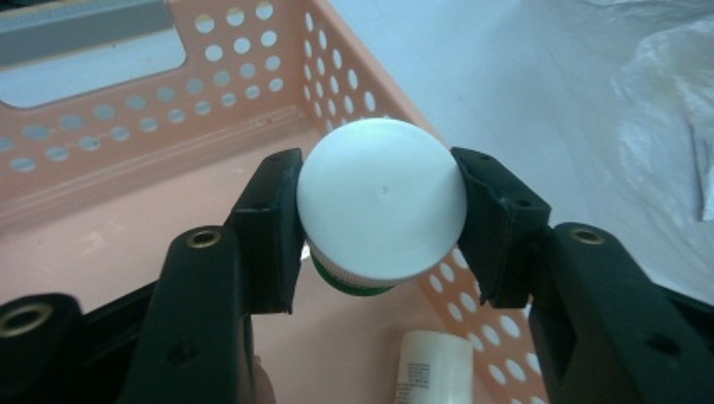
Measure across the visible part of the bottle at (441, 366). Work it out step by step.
Physical size ≈ 3.0 cm
Opposite edges: (398, 366), (472, 366)
Size in pixels = 472 − 398 = 74 px
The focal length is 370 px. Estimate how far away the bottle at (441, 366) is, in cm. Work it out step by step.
Depth = focal length × physical size ÷ size in pixels = 370 × 3.0 ÷ 74 = 15.0 cm
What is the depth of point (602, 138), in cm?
24.9
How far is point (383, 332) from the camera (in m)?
0.18
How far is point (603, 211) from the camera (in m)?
0.22
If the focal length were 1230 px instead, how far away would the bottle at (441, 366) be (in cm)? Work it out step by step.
Depth = focal length × physical size ÷ size in pixels = 1230 × 3.0 ÷ 74 = 49.9 cm
